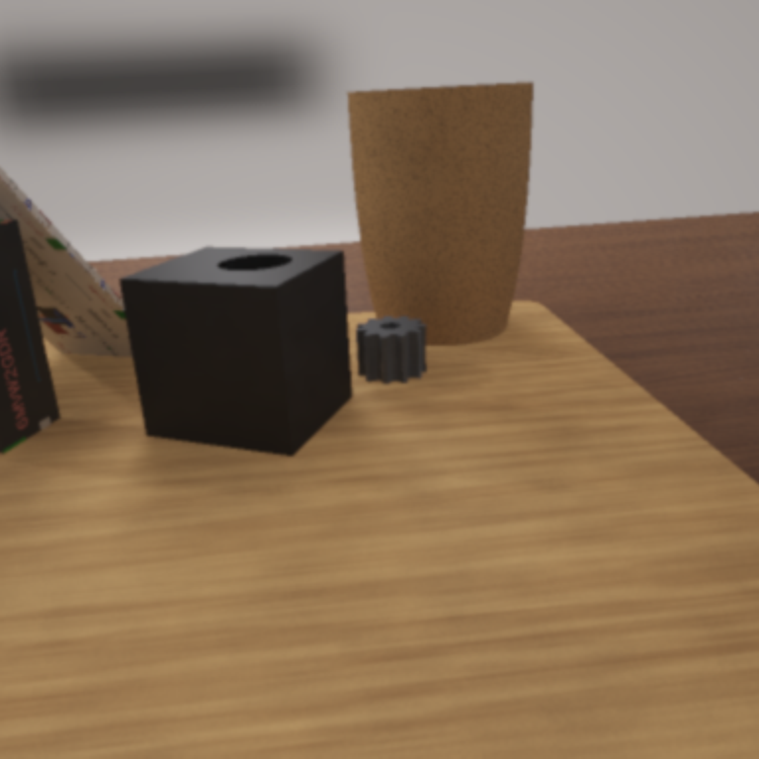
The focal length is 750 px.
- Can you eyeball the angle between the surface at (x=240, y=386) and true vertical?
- 0 degrees
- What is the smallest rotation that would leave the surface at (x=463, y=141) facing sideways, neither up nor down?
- 1 degree
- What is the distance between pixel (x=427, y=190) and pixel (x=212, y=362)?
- 13.8 centimetres
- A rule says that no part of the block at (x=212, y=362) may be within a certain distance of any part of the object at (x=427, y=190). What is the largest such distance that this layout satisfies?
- 6.4 centimetres
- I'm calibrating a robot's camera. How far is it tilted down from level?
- 21 degrees
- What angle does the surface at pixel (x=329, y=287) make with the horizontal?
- 90 degrees
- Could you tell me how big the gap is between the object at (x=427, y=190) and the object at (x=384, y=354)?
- 1.9 centimetres
